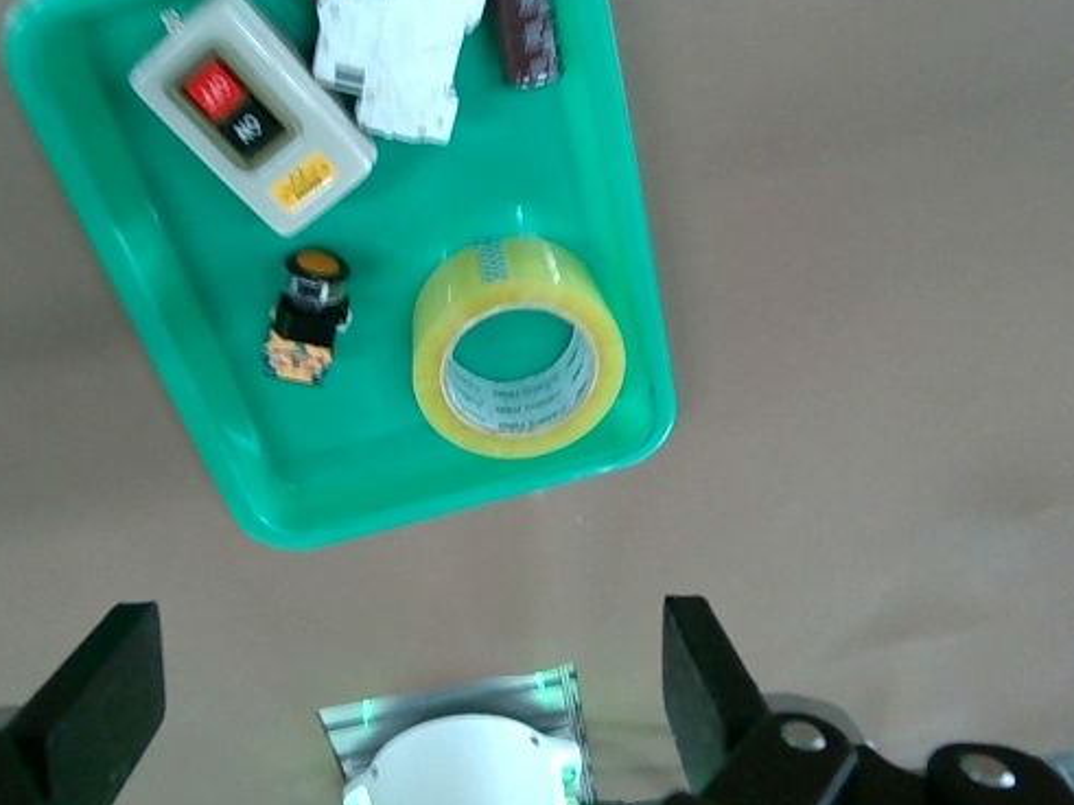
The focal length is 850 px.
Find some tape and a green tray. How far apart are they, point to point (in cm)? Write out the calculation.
Tape: at (504, 416), depth: about 46.6 cm
Green tray: at (335, 460), depth: about 51.3 cm
Gap in the image plane: about 10.5 cm
Depth gap = 51.3 - 46.6 = 4.7 cm
Distance = sqrt(gap in the image plane^2 + depth gap^2) = sqrt(10.5^2 + 4.7^2) = 11.5 cm
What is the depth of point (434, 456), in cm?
51.3
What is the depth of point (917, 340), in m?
0.513
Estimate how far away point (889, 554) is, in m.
0.600
